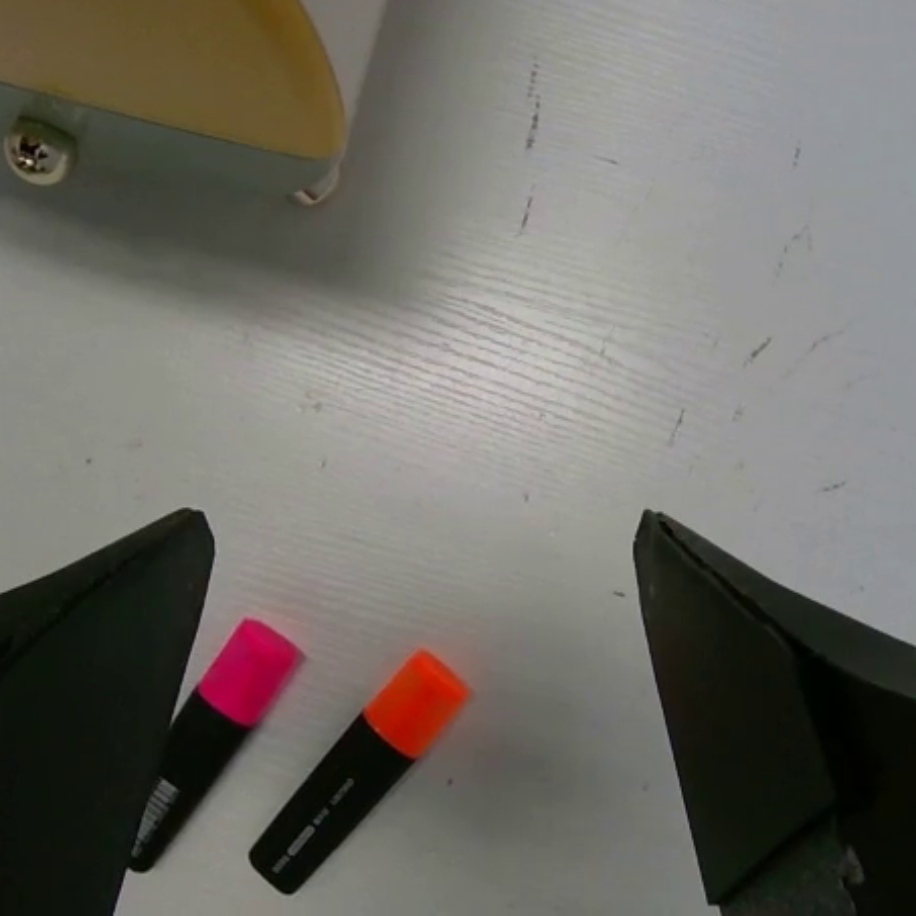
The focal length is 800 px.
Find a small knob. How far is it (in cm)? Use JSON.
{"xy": [39, 148], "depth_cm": 26.5}
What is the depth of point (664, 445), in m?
0.311
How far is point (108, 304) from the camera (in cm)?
32.6
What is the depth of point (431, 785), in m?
0.309
